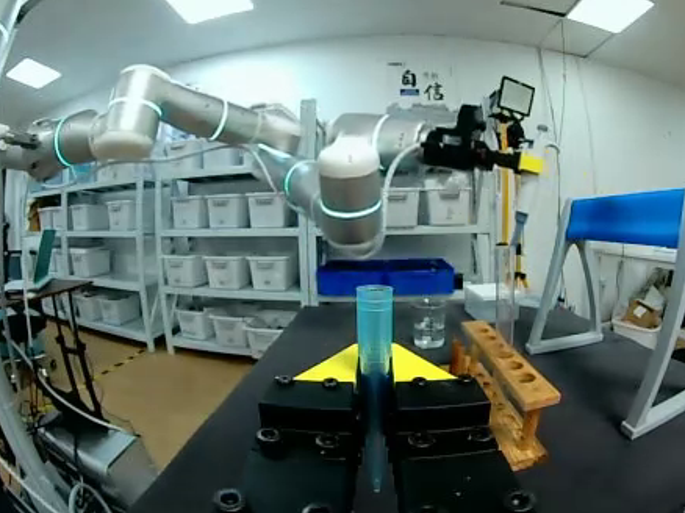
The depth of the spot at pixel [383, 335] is 0.3 feet.
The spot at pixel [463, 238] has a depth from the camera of 8.1 feet.
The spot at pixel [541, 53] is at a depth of 7.2 feet.
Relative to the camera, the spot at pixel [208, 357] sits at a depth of 7.5 feet.
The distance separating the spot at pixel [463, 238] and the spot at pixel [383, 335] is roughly 8.3 feet.
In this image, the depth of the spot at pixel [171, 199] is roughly 7.3 feet.
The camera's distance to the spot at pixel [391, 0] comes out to 6.2 feet.
